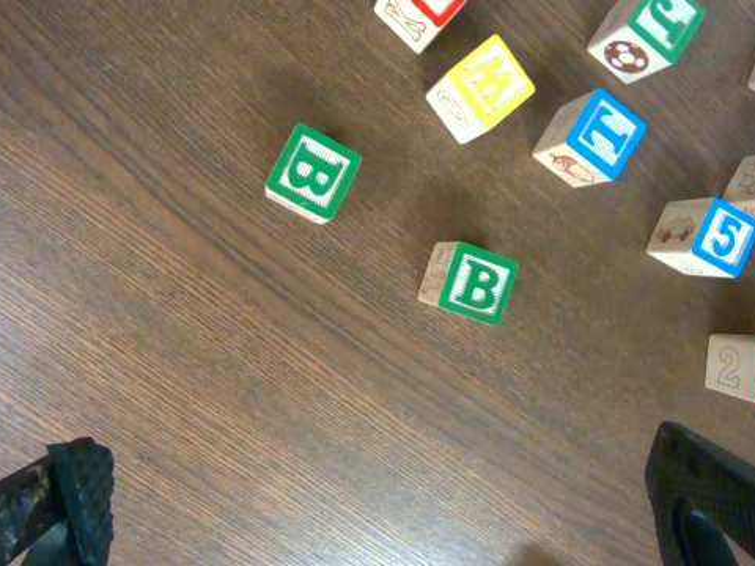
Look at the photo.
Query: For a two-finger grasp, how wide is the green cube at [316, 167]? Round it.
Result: 0.03 m
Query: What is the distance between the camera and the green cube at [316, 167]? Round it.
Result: 0.21 m
